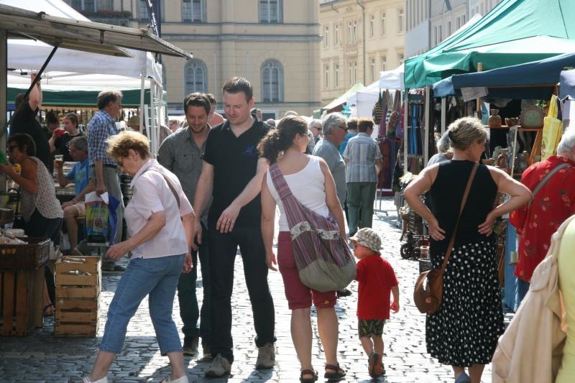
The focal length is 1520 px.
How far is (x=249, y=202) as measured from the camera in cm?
996

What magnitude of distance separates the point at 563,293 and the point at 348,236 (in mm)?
16328

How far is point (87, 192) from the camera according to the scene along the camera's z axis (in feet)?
54.9

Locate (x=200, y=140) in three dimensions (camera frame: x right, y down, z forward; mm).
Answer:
(-638, -373, 11065)

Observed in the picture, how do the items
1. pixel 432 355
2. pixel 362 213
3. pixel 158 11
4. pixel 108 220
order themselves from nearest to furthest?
pixel 432 355, pixel 108 220, pixel 362 213, pixel 158 11

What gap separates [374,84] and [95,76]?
12617 millimetres

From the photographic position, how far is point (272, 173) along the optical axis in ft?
30.8

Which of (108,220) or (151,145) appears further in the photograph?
(151,145)

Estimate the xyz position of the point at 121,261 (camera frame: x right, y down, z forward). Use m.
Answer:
(-2.01, 0.86, 18.40)

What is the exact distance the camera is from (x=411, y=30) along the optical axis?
7781 cm

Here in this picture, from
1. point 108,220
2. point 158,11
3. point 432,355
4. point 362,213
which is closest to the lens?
point 432,355

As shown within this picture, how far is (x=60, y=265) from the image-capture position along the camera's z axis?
11774mm

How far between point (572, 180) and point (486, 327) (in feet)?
6.03

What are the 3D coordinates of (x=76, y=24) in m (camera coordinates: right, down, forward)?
(-1.65, -1.30, 11.84)

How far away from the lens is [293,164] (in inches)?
369

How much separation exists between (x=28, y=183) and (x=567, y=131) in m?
4.88

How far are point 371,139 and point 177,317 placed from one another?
31.2ft

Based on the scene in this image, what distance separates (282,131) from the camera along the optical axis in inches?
373

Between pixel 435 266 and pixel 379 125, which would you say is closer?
pixel 435 266

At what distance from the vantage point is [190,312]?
1101 cm

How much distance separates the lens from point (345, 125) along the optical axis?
17729 mm

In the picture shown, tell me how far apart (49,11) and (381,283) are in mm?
7463

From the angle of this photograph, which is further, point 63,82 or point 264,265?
point 63,82
